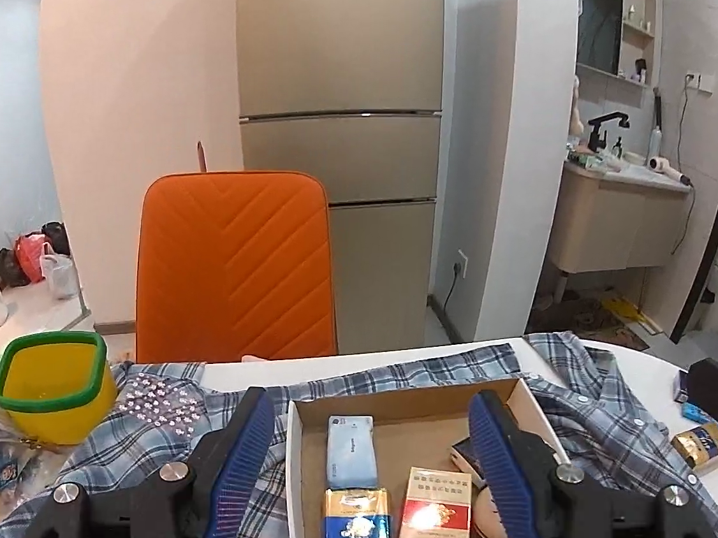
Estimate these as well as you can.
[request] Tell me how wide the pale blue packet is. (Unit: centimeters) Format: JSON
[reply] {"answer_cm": 4}
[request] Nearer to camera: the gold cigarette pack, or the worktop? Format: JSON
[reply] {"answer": "gold cigarette pack"}
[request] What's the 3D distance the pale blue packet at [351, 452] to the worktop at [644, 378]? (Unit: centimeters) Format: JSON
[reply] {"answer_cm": 42}
